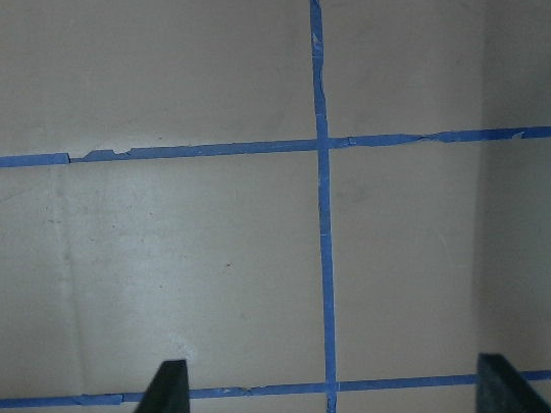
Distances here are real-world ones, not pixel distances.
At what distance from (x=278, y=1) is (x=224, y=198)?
7.11 inches

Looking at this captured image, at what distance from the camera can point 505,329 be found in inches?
17.98

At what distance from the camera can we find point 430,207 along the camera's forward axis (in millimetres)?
438

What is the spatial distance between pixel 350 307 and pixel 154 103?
264 millimetres

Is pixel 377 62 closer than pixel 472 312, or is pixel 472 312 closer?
pixel 377 62

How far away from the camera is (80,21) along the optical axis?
417mm

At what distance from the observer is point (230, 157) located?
435mm

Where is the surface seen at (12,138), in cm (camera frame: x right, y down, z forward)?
(-23.8, -6.2, 43.8)

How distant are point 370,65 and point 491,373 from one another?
33.3cm

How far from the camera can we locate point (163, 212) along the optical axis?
446 millimetres

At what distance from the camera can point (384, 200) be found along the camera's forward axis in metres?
0.438

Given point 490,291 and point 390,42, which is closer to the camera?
point 390,42

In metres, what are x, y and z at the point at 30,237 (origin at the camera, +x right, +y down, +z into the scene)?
(-0.230, 0.029, 0.454)

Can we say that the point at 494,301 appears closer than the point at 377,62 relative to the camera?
No

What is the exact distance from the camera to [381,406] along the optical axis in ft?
1.558

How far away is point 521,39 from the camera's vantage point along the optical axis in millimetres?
408

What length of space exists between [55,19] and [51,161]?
4.91 inches

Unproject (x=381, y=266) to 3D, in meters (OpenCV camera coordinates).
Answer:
(0.100, 0.057, 0.449)

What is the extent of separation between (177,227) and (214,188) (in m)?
0.052

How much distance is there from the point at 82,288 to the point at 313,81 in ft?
0.958

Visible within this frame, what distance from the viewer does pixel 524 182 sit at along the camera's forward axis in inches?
16.96
